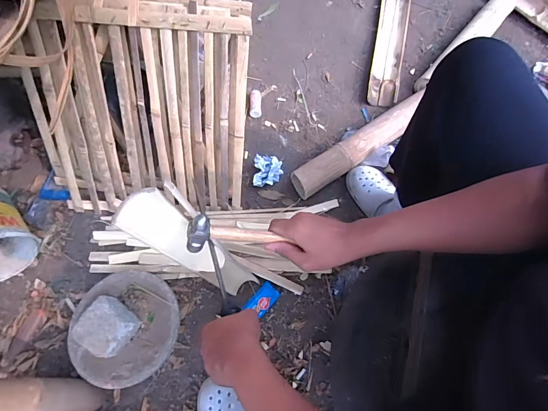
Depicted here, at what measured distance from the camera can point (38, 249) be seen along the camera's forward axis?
970 millimetres

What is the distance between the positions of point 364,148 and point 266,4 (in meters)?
0.722

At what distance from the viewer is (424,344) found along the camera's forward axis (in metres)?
0.556

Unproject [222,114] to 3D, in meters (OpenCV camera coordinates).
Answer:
(-0.115, -0.214, 0.798)

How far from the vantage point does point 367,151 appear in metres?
0.933

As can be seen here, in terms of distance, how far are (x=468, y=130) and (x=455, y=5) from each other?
88.8 cm

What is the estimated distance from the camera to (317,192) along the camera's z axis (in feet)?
3.075

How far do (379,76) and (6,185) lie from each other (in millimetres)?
1176

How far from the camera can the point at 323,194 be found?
3.104 feet

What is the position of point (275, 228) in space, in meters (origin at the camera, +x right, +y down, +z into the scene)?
(0.004, 0.032, 0.485)

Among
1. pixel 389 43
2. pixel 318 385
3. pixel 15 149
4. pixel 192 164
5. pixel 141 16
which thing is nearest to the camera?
pixel 141 16

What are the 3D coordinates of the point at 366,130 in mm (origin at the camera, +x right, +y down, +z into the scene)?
(268, -215, 953)

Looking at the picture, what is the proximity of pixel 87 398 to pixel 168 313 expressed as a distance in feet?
0.738

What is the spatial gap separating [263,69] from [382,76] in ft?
1.302

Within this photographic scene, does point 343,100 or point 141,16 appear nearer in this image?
point 141,16

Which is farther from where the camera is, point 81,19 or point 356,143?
point 356,143

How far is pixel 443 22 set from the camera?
1.165 meters

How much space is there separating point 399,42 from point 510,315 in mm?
1058

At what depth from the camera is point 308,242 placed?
465 millimetres

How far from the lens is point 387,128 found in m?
0.952

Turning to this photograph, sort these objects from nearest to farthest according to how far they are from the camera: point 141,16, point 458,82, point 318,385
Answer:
point 458,82
point 141,16
point 318,385

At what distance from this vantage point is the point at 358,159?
3.080 feet

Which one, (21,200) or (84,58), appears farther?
(21,200)
